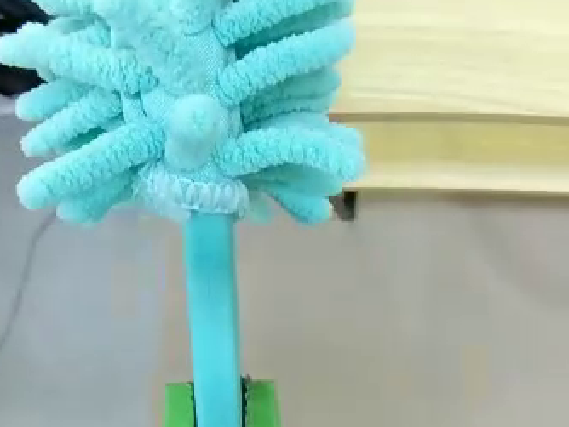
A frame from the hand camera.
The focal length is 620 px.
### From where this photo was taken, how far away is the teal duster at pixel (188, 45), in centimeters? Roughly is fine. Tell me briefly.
I'd estimate 10 cm.

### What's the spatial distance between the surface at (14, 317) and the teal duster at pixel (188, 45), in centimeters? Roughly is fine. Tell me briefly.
About 174 cm, straight-line.

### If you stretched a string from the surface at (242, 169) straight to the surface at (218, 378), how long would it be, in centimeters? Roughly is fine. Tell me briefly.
About 4 cm apart.

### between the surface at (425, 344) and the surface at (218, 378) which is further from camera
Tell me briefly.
Farther: the surface at (425, 344)

